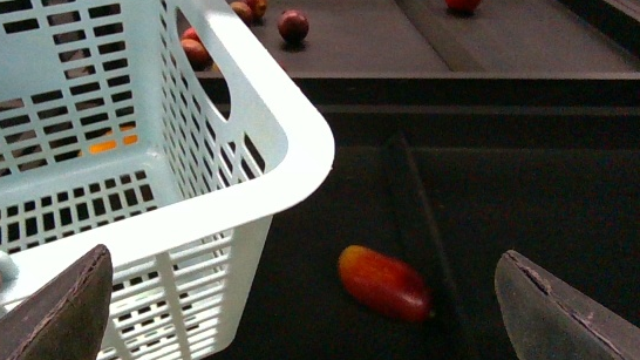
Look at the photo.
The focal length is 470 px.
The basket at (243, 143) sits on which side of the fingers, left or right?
left
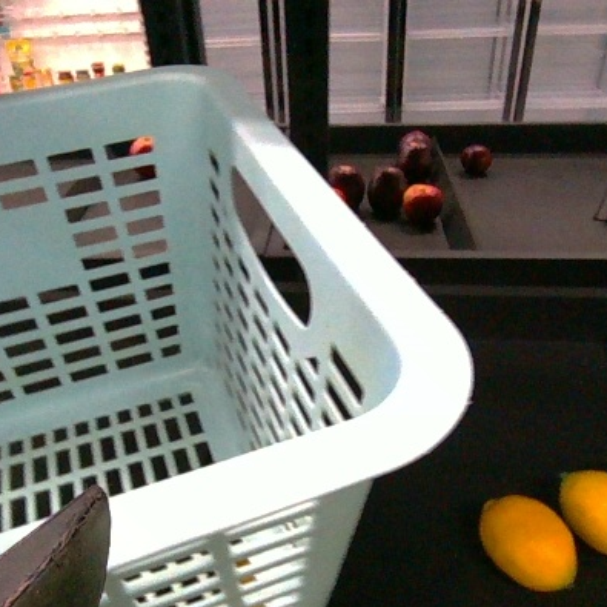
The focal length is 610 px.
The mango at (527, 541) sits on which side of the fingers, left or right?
right
